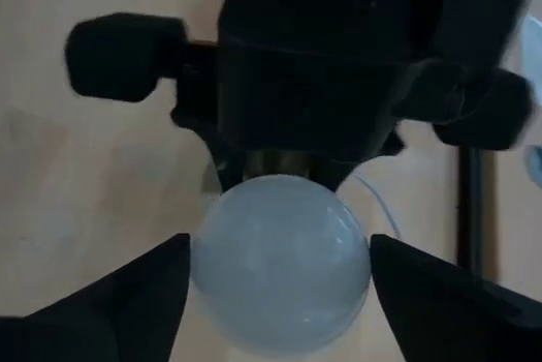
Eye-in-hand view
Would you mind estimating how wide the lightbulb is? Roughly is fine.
about 6 cm

